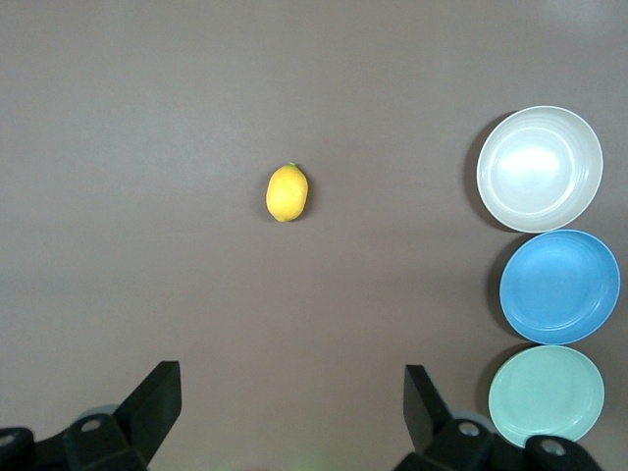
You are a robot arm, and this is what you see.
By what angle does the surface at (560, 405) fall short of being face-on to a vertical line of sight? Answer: roughly 0°
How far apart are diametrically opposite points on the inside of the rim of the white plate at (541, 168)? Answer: roughly 7.2 inches
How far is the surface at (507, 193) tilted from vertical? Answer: roughly 89°
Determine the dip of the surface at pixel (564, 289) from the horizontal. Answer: roughly 0°
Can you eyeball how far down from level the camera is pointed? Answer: roughly 82°
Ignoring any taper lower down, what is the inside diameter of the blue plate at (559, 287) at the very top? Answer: roughly 7.2 inches
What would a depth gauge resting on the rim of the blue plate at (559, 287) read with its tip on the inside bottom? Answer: roughly 0.5 inches
